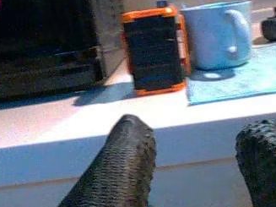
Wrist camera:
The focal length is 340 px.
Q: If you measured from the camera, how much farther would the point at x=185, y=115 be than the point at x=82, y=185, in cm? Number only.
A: 21.4
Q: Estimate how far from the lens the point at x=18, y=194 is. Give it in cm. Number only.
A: 30.8
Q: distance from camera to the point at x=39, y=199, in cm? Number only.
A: 30.8
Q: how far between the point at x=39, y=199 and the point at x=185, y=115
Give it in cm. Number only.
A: 14.8
